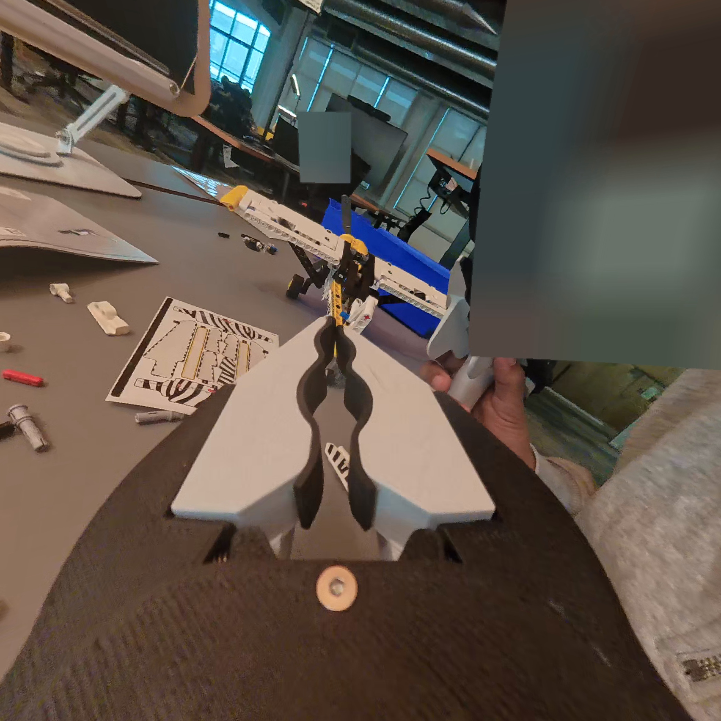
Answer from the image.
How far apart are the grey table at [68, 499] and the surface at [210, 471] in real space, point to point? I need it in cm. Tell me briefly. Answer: Estimated: 11.4 cm.
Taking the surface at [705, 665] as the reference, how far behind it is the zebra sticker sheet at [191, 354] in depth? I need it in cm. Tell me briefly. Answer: About 8.4 cm further away.
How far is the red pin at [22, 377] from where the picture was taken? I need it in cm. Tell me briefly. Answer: Roughly 16.0 cm from the viewpoint.
